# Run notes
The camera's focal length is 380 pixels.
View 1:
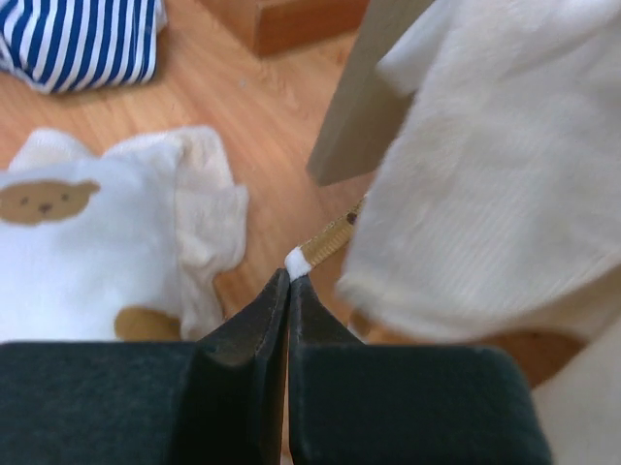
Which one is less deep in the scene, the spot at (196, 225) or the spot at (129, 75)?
The spot at (196, 225)

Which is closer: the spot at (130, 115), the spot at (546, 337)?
The spot at (546, 337)

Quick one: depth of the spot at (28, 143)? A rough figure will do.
~9 inches

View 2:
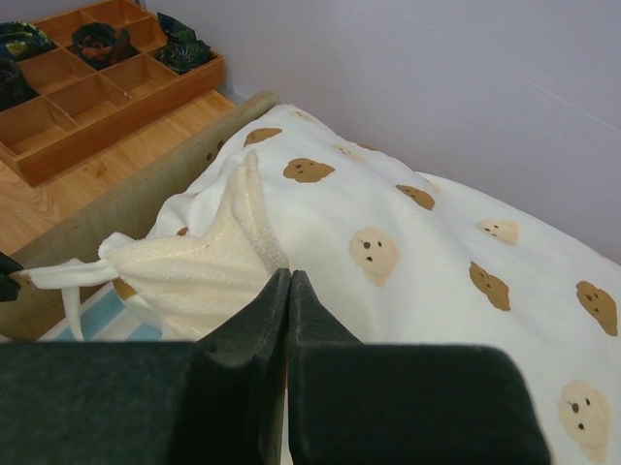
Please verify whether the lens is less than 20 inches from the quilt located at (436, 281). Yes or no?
Yes

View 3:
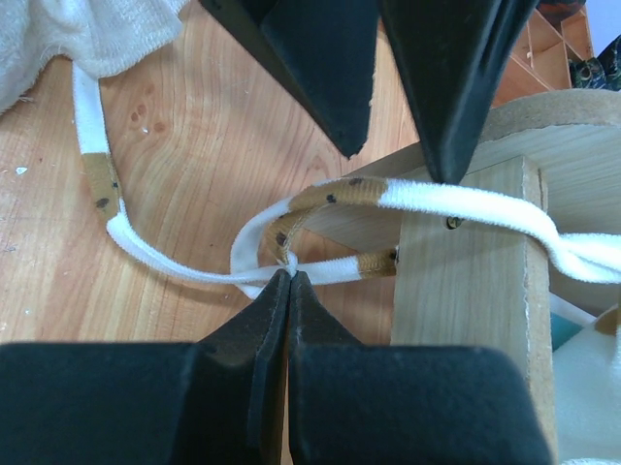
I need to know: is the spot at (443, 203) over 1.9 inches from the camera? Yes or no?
Yes

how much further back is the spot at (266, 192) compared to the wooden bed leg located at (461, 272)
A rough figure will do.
~3 inches

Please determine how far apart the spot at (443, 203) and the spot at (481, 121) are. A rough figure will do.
~1 inch

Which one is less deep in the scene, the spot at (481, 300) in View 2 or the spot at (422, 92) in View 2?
The spot at (481, 300) in View 2

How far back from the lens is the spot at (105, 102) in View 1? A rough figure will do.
~11 inches

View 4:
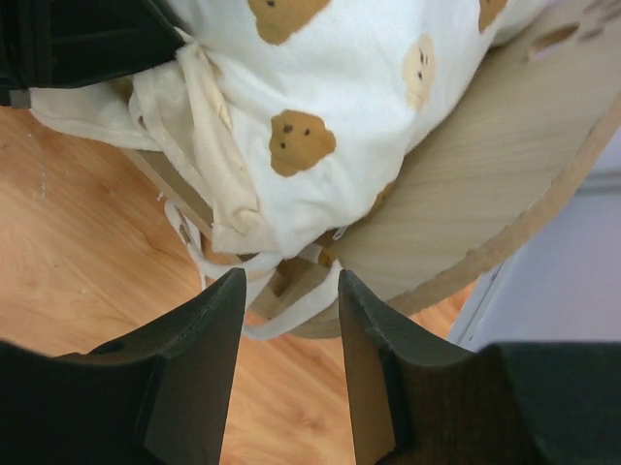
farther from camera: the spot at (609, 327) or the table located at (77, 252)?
The spot at (609, 327)

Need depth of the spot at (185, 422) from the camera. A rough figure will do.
~3 inches

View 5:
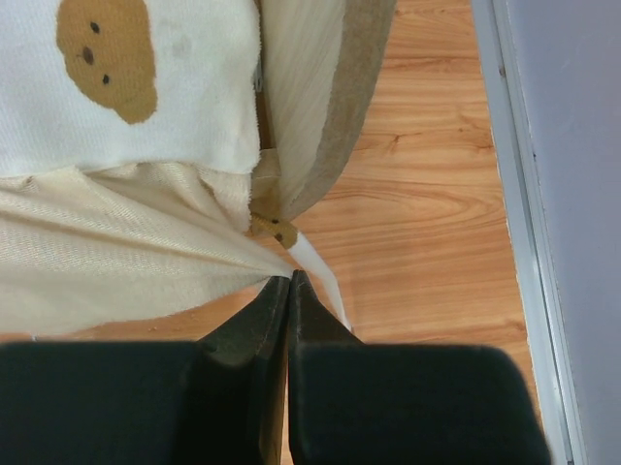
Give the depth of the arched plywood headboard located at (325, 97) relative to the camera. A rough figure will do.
~4 inches

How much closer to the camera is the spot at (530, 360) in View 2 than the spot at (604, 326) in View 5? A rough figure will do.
5 inches

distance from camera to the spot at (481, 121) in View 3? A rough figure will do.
~4 inches

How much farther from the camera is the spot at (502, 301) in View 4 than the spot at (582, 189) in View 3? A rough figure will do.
18 inches

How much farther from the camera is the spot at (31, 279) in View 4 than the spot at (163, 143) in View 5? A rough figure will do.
6 inches

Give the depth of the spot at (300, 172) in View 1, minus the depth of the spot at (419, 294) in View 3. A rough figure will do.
6 inches

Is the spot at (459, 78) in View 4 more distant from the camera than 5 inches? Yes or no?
Yes

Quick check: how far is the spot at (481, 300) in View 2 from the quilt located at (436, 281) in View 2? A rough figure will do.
~1 inch

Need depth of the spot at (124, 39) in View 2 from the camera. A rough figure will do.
~23 inches

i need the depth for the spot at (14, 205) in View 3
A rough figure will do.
~5 inches

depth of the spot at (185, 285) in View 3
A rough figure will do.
~7 inches

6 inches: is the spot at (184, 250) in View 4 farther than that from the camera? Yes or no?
Yes

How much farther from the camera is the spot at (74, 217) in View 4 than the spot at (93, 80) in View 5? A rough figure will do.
7 inches

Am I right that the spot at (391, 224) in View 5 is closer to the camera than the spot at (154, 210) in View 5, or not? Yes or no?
No

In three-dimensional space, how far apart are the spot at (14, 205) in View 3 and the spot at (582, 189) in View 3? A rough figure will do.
~8 inches

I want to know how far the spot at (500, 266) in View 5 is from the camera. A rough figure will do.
~13 inches

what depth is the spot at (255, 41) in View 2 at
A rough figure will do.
~22 inches

